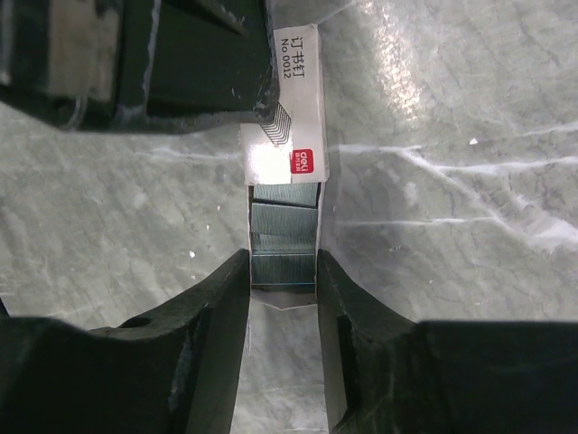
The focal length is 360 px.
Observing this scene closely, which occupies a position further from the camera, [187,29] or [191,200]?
[191,200]

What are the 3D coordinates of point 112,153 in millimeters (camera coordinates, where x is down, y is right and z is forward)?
(-28, -83, 160)

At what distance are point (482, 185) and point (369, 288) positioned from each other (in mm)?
60

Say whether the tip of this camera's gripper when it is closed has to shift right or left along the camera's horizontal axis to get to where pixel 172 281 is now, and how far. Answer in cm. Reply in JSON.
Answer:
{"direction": "left", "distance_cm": 5.3}

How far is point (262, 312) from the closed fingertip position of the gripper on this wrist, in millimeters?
31

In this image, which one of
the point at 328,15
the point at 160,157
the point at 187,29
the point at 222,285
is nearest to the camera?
the point at 187,29

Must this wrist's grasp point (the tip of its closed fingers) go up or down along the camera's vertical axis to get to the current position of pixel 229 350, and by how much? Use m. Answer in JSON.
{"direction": "down", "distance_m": 0.022}

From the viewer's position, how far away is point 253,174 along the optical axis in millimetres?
137

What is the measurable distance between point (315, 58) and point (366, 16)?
0.090ft

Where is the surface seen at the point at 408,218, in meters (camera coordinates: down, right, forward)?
(0.001, 0.045, 0.142)

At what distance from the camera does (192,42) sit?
69 mm

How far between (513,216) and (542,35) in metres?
0.064

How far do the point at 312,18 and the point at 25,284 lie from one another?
192mm

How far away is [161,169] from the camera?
0.157 m

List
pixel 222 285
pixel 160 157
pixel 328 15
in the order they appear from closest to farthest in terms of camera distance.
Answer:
pixel 222 285 < pixel 328 15 < pixel 160 157

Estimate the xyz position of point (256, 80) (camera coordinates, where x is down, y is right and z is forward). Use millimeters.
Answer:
(-39, -11, 103)

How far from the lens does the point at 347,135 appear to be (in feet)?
0.458

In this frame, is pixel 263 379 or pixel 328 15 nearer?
pixel 328 15

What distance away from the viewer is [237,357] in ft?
0.389

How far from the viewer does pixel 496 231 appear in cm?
13.7

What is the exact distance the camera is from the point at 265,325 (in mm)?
163

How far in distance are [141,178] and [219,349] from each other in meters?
0.098

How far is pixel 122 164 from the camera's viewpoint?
0.160 meters

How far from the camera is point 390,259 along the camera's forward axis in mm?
147

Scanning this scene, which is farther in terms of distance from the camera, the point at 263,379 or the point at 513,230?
the point at 263,379

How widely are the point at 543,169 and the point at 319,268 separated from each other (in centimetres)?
9.0

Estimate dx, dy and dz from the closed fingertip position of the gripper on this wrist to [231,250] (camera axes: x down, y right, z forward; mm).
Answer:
(-3, -23, 10)
